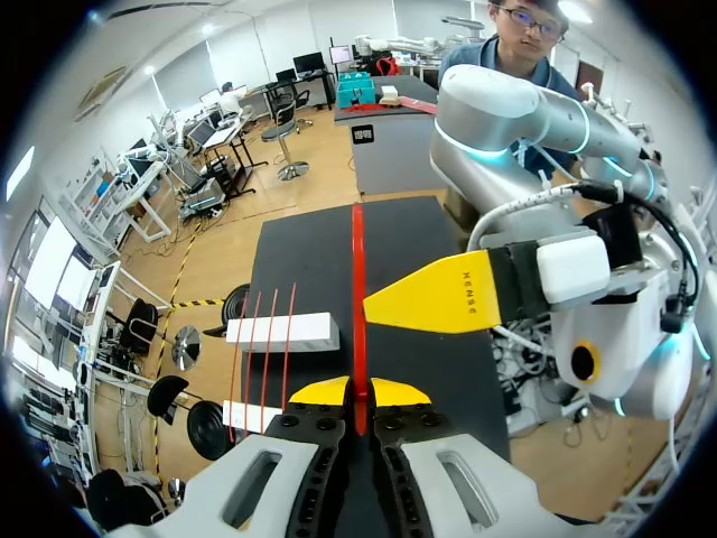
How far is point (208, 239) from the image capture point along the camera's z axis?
205.0 centimetres

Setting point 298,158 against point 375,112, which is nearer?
point 375,112

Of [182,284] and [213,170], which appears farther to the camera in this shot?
[213,170]

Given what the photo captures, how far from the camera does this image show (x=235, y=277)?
1.75 m

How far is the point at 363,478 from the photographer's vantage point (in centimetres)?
40.9

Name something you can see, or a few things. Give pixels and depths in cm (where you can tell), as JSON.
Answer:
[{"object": "red tape", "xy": [356, 270]}, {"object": "black mat", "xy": [304, 258], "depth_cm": 76.1}]

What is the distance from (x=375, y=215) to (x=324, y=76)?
4.12 m

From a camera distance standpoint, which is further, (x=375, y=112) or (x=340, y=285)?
(x=375, y=112)

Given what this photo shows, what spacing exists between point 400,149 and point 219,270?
1820mm

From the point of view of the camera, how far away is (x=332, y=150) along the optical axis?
2598 mm

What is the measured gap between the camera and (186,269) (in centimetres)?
188.2

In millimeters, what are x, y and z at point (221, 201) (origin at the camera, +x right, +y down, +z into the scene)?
(-1596, -852, 2217)

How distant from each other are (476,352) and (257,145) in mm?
3953

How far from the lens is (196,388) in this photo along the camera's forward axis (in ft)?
4.20

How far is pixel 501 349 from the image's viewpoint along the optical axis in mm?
1114

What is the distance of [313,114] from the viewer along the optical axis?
11.413 ft

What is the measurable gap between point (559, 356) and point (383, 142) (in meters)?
1.80

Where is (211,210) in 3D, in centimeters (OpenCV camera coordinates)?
(-173.6, -76.4, 222.1)
